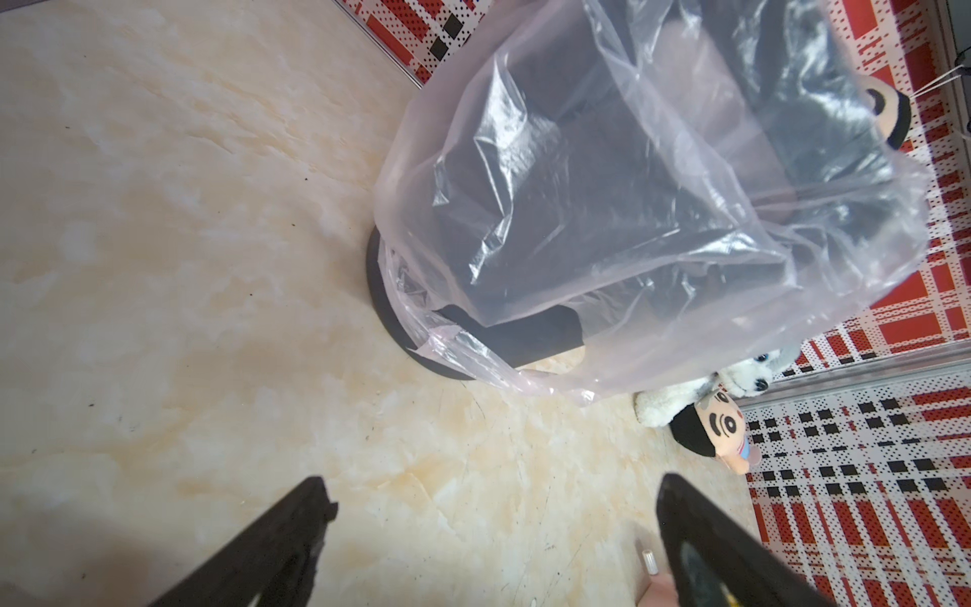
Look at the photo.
> What lateral and vertical jog brings the TCP onto the line toward the lined grey bin at x=630, y=210?
a) right: 4.8 cm, then down: 6.1 cm b) left: 4.8 cm, then up: 6.1 cm c) left: 4.8 cm, then down: 6.1 cm d) right: 4.8 cm, then up: 6.1 cm
d)
> How far is it, along the gripper's heading, from the fingertips to the lined grey bin at x=630, y=210?
a) 2.5 cm b) 1.7 cm c) 3.7 cm d) 5.5 cm
d)
